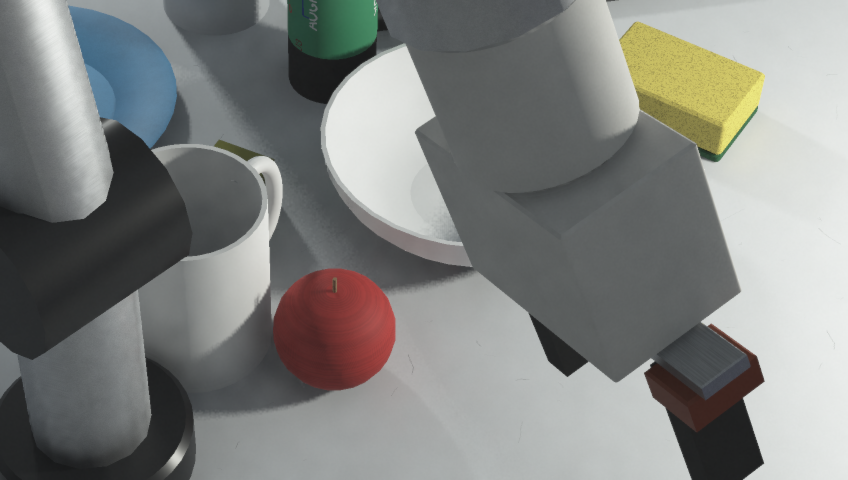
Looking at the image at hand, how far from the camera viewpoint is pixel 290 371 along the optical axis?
3.479ft

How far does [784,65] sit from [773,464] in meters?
0.353

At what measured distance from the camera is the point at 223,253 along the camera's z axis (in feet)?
3.274

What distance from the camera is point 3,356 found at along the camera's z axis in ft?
3.565

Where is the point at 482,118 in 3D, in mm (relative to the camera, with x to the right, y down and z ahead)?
(16, -34, 520)

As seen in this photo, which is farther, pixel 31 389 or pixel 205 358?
pixel 205 358

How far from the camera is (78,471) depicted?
0.988 meters

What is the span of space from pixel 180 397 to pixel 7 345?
0.141 m

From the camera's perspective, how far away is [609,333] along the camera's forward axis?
545 millimetres

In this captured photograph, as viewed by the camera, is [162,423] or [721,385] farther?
[162,423]

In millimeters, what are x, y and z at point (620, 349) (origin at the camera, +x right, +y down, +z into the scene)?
(59, 33, 550)

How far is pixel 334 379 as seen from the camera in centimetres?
104.6

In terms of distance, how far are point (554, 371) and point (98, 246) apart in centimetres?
33.0

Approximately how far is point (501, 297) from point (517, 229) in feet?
1.926

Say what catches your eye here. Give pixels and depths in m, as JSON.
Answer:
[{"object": "mug", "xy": [220, 289], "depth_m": 1.017}]

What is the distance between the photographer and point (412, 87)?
1222 mm

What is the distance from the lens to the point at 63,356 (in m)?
0.922

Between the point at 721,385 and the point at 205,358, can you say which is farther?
the point at 205,358
